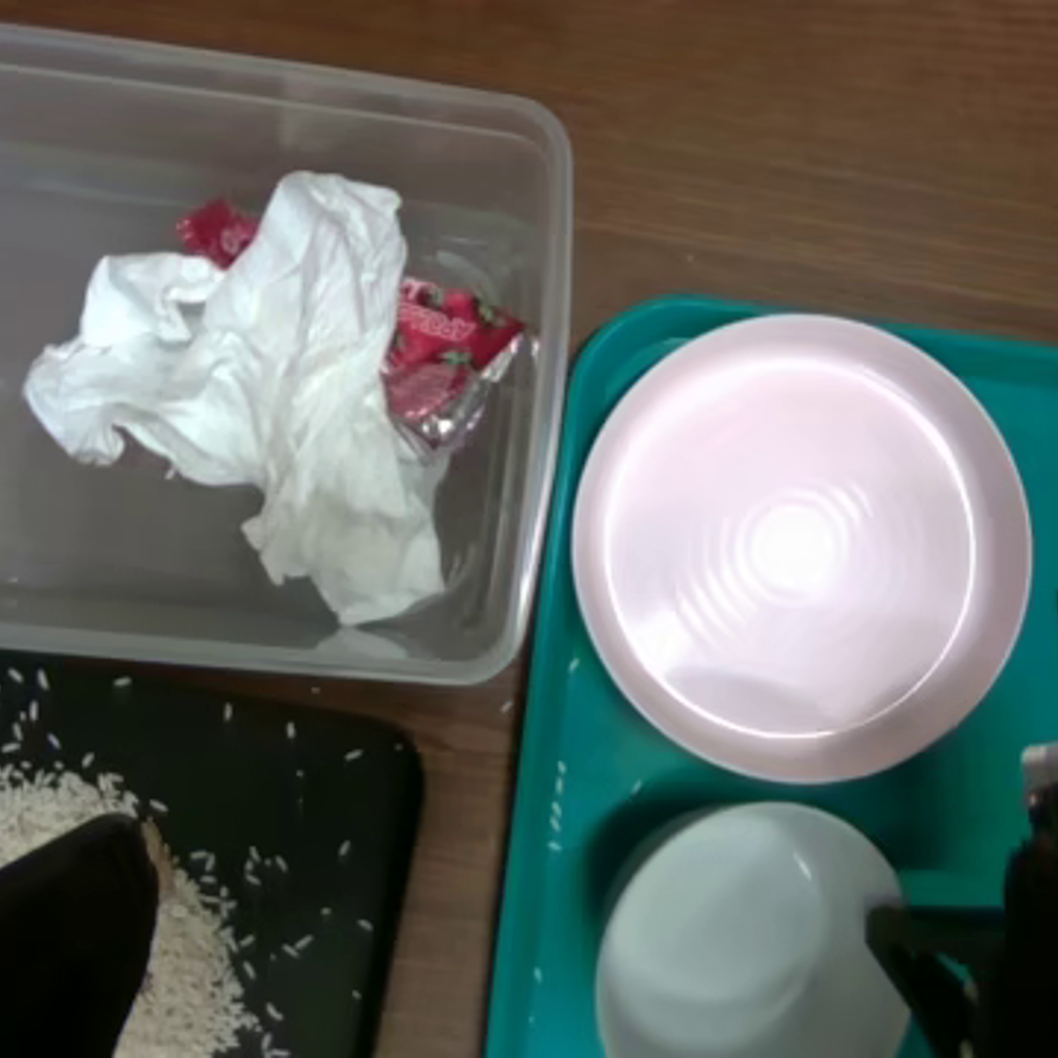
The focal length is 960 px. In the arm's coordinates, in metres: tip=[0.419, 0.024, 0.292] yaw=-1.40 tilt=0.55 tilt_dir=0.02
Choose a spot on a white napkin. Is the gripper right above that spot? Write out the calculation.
White napkin: pixel (218, 362)
Where the gripper would land: (513, 677)
Gap right in the picture: about -0.111 m
Gap up in the picture: about 0.116 m
Picture right, in the arm's axes = (cos(yaw), sin(yaw)) = (cos(-1.40), sin(-1.40)) = (0.170, -0.985)
Picture up, in the arm's axes = (-sin(yaw), cos(yaw)) = (0.985, 0.170)
Move = gap right * picture right + gap up * picture up = -0.111 * (0.170, -0.985) + 0.116 * (0.985, 0.170) = (0.095, 0.129) m
Target = tip + move = (0.419, 0.024) + (0.095, 0.129) = (0.514, 0.153) m
Length of the move = sqrt(0.095^2 + 0.129^2) = 0.160 m
Lined up (within 0.02 m)? 0.160 >= 0.02, so no
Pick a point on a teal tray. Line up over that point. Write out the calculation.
Teal tray: pixel (938, 809)
Where the gripper would land: (513, 677)
Gap right in the picture: about 0.177 m
Gap up in the picture: about -0.054 m
Picture right, in the arm's axes = (cos(yaw), sin(yaw)) = (cos(-1.40), sin(-1.40)) = (0.170, -0.985)
Picture up, in the arm's axes = (-sin(yaw), cos(yaw)) = (0.985, 0.170)
Move = gap right * picture right + gap up * picture up = 0.177 * (0.170, -0.985) + (-0.054) * (0.985, 0.170) = (-0.023, -0.184) m
Target = tip + move = (0.419, 0.024) + (-0.023, -0.184) = (0.396, -0.160) m
Length of the move = sqrt((-0.023)^2 + (-0.184)^2) = 0.185 m
Already lined up (within 0.02 m)? 0.185 >= 0.02, so no
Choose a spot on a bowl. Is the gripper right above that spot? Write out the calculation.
Bowl: pixel (800, 556)
Where the gripper would land: (513, 677)
Gap right in the picture: about 0.117 m
Gap up in the picture: about 0.051 m
Picture right, in the arm's axes = (cos(yaw), sin(yaw)) = (cos(-1.40), sin(-1.40)) = (0.170, -0.985)
Picture up, in the arm's axes = (-sin(yaw), cos(yaw)) = (0.985, 0.170)
Move = gap right * picture right + gap up * picture up = 0.117 * (0.170, -0.985) + 0.051 * (0.985, 0.170) = (0.070, -0.107) m
Target = tip + move = (0.419, 0.024) + (0.070, -0.107) = (0.489, -0.083) m
Length of the move = sqrt(0.070^2 + (-0.107)^2) = 0.128 m
Lined up (within 0.02 m)? 0.128 >= 0.02, so no
